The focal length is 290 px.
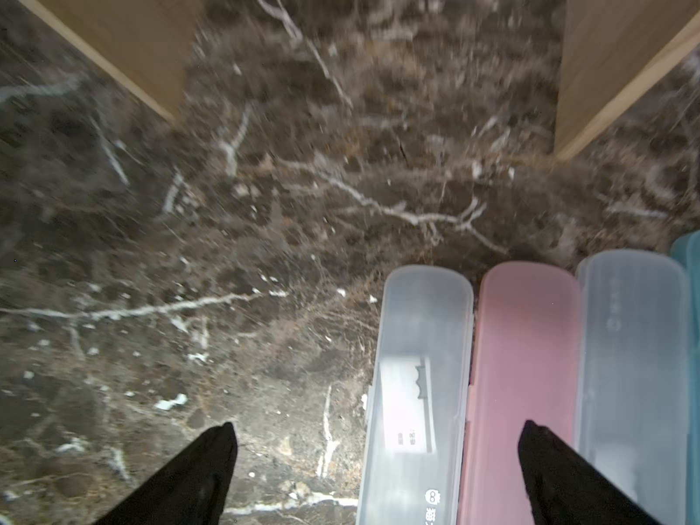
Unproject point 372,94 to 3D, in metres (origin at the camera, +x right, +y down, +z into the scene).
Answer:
(0.024, -0.153, 0.292)

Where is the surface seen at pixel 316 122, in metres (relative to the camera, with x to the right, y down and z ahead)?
(-0.031, -0.128, 0.298)

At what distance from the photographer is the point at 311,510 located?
0.803 ft

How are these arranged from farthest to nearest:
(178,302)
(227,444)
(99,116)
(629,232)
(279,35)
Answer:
(99,116)
(279,35)
(178,302)
(629,232)
(227,444)

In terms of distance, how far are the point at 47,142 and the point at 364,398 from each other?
0.42 m

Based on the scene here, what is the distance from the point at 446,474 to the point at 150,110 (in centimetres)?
43.0

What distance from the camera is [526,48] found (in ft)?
0.89

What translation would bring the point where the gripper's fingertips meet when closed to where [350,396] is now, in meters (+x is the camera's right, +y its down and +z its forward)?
(-0.007, 0.055, 0.160)

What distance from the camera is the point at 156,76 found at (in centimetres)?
29.9

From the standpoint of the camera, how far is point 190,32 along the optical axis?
0.33 meters

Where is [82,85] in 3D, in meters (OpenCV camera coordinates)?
(-0.290, -0.180, 0.353)

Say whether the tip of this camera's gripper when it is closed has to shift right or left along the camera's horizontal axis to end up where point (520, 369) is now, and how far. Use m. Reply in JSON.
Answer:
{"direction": "right", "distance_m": 0.128}

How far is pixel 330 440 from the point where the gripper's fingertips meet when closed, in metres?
0.18

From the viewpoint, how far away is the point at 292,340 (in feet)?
0.88

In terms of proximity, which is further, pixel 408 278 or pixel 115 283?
pixel 115 283

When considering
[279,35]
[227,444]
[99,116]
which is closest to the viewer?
[227,444]

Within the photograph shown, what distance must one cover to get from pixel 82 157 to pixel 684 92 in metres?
0.59

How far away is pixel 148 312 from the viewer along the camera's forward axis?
29.9 centimetres

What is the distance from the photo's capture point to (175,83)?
12.63 inches

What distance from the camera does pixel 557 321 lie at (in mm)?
220

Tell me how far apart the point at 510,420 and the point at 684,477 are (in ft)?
0.41

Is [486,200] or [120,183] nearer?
[486,200]

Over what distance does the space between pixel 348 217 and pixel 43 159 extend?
0.34m

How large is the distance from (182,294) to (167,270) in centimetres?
2.8

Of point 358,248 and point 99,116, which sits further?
point 99,116

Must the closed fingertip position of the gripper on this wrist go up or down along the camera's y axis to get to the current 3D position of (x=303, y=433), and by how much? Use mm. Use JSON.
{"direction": "down", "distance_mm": 85}

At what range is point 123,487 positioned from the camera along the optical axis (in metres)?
0.28
